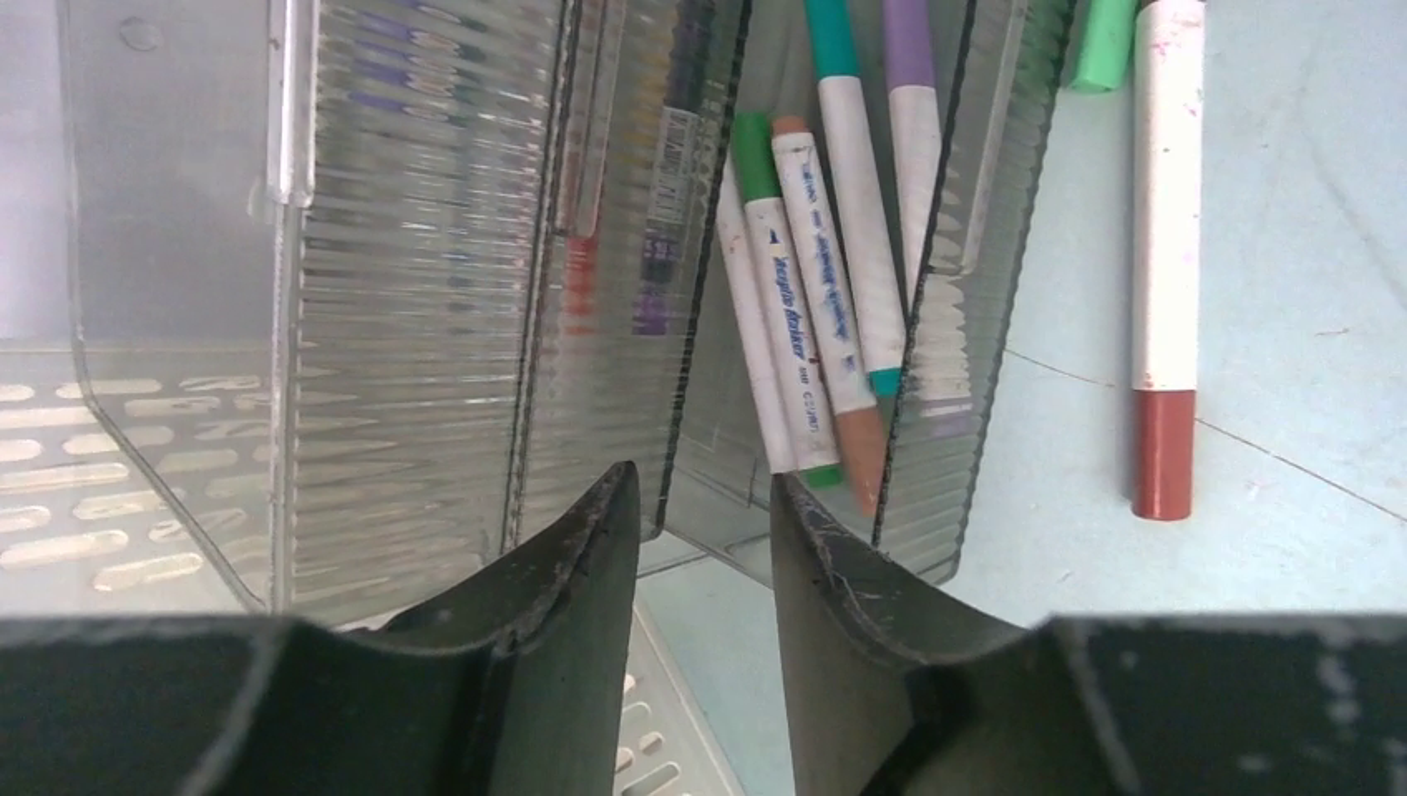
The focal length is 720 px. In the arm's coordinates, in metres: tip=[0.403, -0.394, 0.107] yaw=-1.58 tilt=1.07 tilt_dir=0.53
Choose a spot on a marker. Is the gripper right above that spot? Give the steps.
Marker: pixel (1165, 249)
Going straight down, the gripper lands at: (880, 456)
Error right in the picture ~ 0.069 m
Error up in the picture ~ 0.051 m
Picture right, in the arm's axes = (cos(yaw), sin(yaw)) = (cos(-1.58), sin(-1.58)) = (-0.009, -1.000)
Picture up, in the arm's axes = (-sin(yaw), cos(yaw)) = (1.000, -0.009)
Move = error right * picture right + error up * picture up = 0.069 * (-0.009, -1.000) + 0.051 * (1.000, -0.009) = (0.050, -0.069) m
Target = tip + move = (0.403, -0.394) + (0.050, -0.069) = (0.453, -0.463) m
Length of the move = sqrt(0.050**2 + (-0.069)**2) = 0.085 m
Lined up (within 0.02 m)? 0.085 >= 0.02, so no
